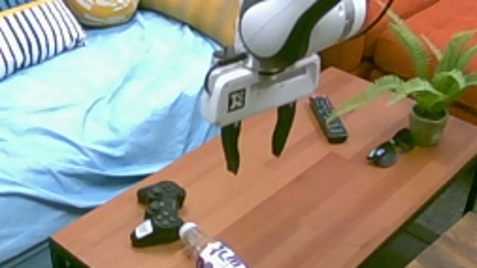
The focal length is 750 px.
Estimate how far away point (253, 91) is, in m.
1.058
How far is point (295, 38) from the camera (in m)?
0.859
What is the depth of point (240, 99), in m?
1.045
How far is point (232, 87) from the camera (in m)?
1.025
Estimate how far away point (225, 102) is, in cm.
102.9
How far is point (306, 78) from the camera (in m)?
1.112
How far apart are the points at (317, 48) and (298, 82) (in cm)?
20.4
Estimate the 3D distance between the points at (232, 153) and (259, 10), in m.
0.284
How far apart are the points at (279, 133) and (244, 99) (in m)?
0.125
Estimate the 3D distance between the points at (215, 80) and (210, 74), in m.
0.014
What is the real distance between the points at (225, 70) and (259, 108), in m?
0.089
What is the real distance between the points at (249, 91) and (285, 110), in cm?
9.7
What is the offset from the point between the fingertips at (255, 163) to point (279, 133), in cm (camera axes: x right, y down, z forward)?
3.7, -4.6, -0.6
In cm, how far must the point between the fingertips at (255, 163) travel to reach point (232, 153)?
6.7
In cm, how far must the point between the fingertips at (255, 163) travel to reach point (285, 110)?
9.5
